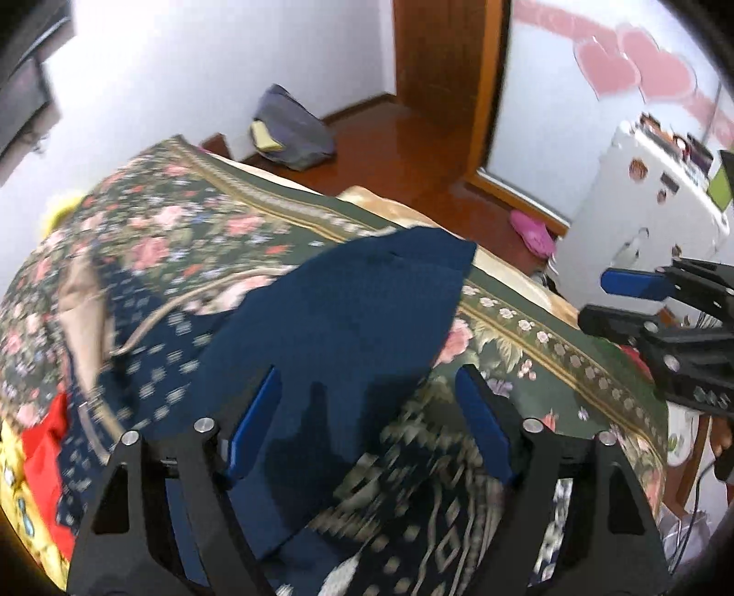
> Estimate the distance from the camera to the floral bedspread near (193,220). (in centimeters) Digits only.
34.8
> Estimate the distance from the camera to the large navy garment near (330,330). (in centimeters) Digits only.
17.8
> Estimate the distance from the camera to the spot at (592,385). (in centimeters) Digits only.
15.9
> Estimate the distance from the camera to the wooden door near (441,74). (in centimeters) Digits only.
126.7
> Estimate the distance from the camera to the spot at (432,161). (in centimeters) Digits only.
122.3
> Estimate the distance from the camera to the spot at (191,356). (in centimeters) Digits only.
17.4
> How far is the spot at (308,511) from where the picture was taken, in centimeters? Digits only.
12.2
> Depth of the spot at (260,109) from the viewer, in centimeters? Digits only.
102.7
